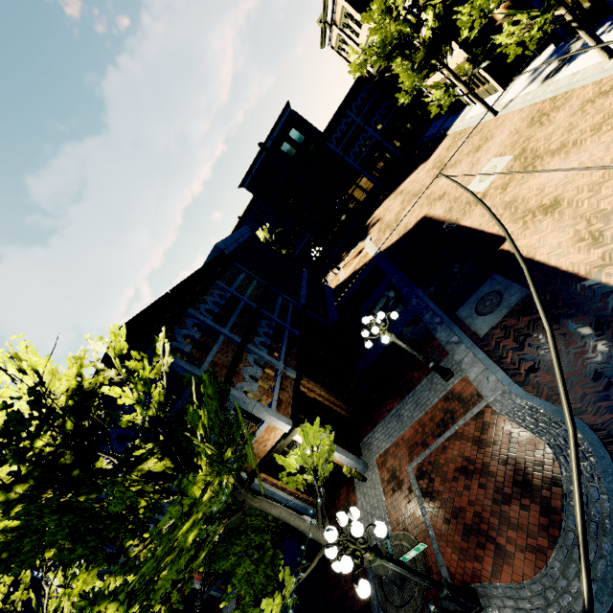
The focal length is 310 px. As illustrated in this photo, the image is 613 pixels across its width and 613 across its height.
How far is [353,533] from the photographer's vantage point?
5402mm

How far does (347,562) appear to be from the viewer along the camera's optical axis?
205 inches

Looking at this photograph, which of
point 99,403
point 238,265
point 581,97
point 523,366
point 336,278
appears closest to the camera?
point 523,366

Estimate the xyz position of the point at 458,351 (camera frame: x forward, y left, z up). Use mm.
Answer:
(10688, -5294, -1553)

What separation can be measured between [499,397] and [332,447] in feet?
15.6

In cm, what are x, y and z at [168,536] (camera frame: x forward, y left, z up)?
(471, 213, -354)

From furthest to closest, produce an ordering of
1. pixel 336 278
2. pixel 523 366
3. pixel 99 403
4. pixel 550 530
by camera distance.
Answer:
1. pixel 336 278
2. pixel 99 403
3. pixel 523 366
4. pixel 550 530

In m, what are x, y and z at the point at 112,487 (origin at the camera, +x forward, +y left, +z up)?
(4.98, 3.15, -2.93)

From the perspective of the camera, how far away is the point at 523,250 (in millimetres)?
10938

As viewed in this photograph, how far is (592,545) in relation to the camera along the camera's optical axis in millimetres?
5344

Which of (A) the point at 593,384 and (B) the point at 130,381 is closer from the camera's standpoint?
(B) the point at 130,381

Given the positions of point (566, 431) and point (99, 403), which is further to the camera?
point (99, 403)

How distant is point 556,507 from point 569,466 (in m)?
0.84

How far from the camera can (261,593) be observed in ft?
19.8

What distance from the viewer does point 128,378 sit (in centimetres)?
614

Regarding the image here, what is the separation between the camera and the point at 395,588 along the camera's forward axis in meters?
7.82

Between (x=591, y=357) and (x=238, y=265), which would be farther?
(x=238, y=265)

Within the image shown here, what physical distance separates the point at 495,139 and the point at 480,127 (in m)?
4.15

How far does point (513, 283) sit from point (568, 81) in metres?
11.9

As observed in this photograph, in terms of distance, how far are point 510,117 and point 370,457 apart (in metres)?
20.5

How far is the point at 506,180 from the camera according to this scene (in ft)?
47.8

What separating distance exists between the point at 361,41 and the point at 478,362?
111ft

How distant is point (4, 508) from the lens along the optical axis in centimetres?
447
